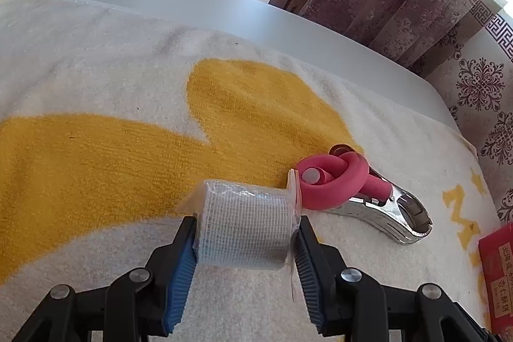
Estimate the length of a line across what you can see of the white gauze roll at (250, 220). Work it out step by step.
Actual span: about 4.1 cm
Edges: (197, 222), (298, 219)
Span in the image = sqrt((298 - 197)^2 + (222 - 219)^2) = 101 px
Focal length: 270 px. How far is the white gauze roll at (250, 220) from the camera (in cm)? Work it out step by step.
Depth = focal length * actual span / span in the image = 270 * 4.1 / 101 = 11.0 cm
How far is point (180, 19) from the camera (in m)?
0.26
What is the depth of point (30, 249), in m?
0.10
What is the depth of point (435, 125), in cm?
34.8
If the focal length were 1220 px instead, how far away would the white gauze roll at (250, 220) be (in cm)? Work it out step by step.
Depth = focal length * actual span / span in the image = 1220 * 4.1 / 101 = 49.5 cm
